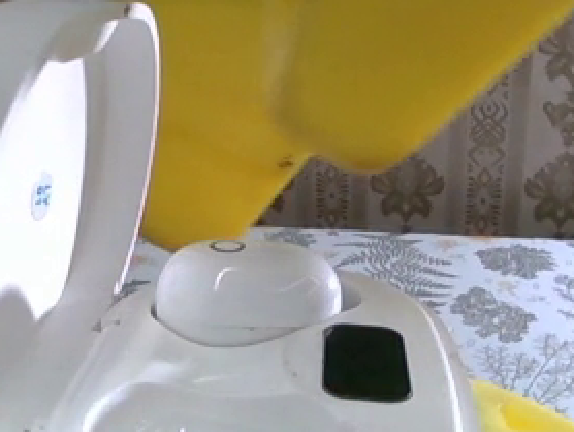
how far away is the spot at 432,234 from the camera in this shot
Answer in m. The spot at 432,234 sits about 0.717 m away.
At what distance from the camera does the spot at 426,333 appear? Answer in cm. I'd estimate 9.3 cm.
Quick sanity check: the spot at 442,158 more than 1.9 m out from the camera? no
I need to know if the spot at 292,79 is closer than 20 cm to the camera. yes
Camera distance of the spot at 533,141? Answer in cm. Looks like 72.9 cm.
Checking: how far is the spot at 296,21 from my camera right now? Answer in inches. 3.0 in, roughly.
